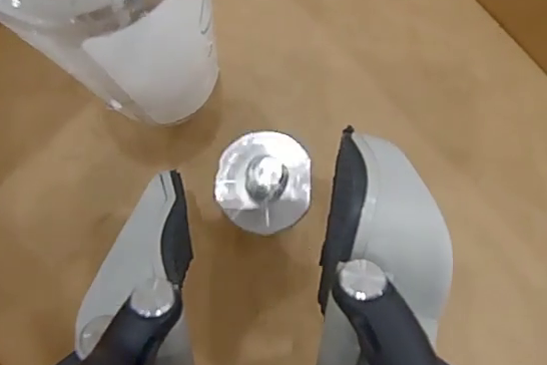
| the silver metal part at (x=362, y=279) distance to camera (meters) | 0.089 |
